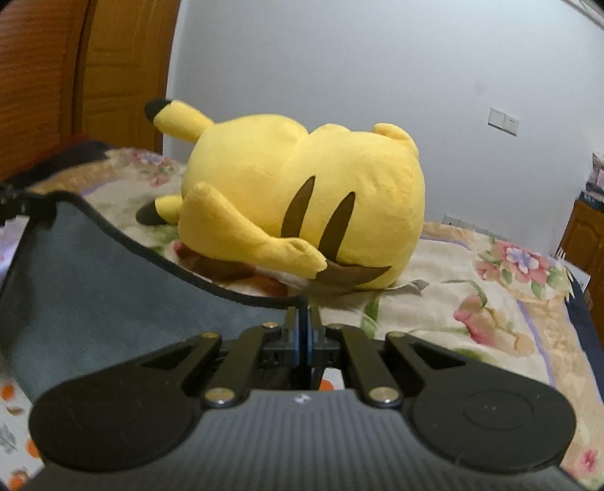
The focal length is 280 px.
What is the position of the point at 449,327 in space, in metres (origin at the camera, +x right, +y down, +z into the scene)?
(0.213, 0.115, 0.357)

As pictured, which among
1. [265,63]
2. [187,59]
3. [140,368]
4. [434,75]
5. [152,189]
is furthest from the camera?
[187,59]

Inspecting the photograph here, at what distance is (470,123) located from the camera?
3.560 feet

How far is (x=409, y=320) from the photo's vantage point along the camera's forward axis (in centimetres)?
36.4

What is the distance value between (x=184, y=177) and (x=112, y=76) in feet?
4.507

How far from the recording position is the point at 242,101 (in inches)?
55.70

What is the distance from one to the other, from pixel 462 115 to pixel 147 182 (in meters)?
1.351

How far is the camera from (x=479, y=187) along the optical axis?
47.03 inches

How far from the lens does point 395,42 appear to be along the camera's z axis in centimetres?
104.1

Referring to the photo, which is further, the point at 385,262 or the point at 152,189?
the point at 152,189

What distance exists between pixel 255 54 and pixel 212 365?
165.1cm

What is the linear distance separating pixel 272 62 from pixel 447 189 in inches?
44.91

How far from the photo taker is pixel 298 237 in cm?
37.2

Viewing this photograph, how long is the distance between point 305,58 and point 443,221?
1.120 m

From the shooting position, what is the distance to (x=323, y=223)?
13.82 inches

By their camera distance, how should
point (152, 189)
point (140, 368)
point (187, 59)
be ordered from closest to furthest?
1. point (140, 368)
2. point (152, 189)
3. point (187, 59)

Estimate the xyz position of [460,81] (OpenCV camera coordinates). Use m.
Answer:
(0.763, -0.806, 1.016)

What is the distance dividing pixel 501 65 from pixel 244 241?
149.0 centimetres

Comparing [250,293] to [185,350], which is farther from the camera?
[250,293]

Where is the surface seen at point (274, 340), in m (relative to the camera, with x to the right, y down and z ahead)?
(-0.010, 0.033, 0.096)

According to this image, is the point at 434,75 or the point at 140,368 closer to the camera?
the point at 140,368

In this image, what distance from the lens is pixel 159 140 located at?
1608mm

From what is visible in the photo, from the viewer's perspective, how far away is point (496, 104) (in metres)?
0.990
